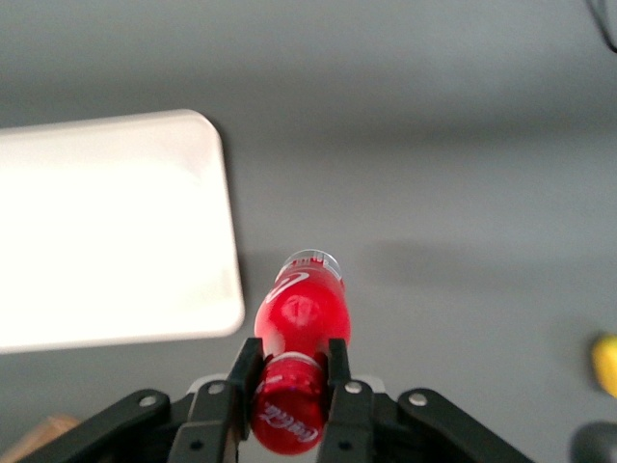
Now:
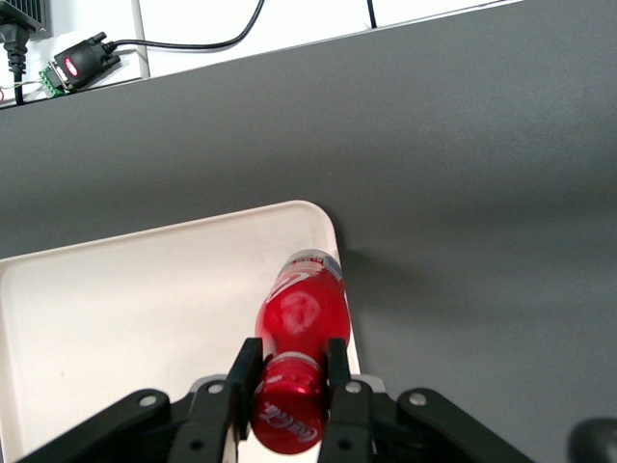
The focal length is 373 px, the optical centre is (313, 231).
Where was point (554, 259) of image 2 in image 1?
[386, 180]
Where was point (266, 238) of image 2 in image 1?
[165, 144]
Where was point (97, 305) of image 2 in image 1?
[18, 190]
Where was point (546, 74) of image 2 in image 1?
[398, 28]
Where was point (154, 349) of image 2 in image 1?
[70, 230]
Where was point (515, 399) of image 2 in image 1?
[347, 280]
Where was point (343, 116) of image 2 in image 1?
[233, 44]
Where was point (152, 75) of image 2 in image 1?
out of view
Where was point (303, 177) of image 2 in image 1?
[197, 95]
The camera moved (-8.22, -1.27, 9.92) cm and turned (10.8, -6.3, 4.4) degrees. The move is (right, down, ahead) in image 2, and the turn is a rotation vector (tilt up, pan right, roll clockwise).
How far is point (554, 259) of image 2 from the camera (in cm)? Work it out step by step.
Same point in image 1: (386, 180)
Lens distortion: small
With the camera's turn undone = (386, 180) rotated by (-10.8, 6.3, -4.4) degrees = (427, 243)
Parallax in x = 427 - 554 = -127 px
Pixels from centre = 427 - 313 = 114 px
Depth = (focal length * move right - pixels from centre * move ahead) / parallax = (373 * (-8.22) - 114 * 9.92) / (-127) = (-3066.06 - 1130.88) / (-127) = -4196.94 / (-127) = 33.0 cm
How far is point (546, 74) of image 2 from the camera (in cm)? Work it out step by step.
Same point in image 1: (398, 28)
Lens distortion: small
With the camera's turn undone = (398, 28) rotated by (-10.8, 6.3, -4.4) degrees = (421, 100)
Parallax in x = 421 - 546 = -125 px
Pixels from centre = 421 - 313 = 108 px
Depth = (focal length * move right - pixels from centre * move ahead) / parallax = (373 * (-8.22) - 108 * 9.92) / (-125) = (-3066.06 - 1071.36) / (-125) = -4137.42 / (-125) = 33.1 cm
